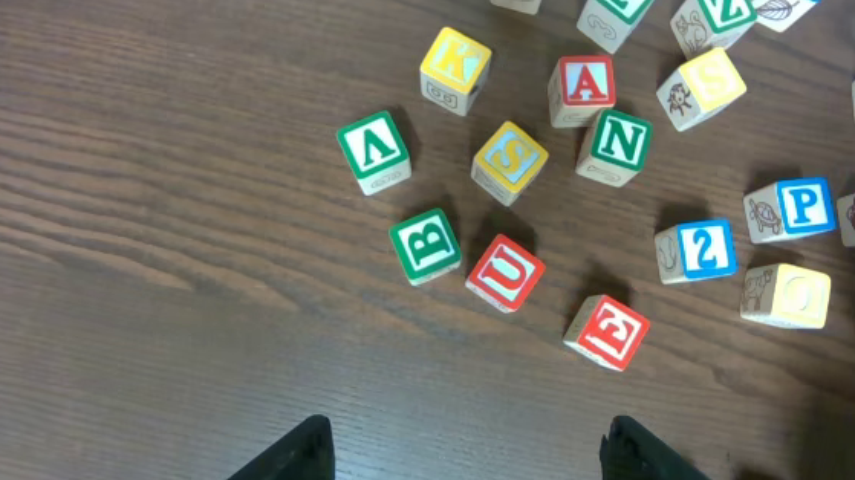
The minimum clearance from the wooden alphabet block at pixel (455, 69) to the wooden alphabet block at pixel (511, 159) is 2.1 cm.
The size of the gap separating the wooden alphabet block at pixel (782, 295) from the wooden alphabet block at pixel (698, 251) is 2.1 cm.
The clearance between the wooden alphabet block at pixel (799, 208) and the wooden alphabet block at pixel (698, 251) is 2.8 cm.
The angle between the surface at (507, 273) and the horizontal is 1 deg.
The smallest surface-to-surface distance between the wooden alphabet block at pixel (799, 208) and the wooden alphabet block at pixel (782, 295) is 1.4 cm.
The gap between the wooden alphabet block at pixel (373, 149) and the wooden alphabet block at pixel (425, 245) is 2.6 cm.
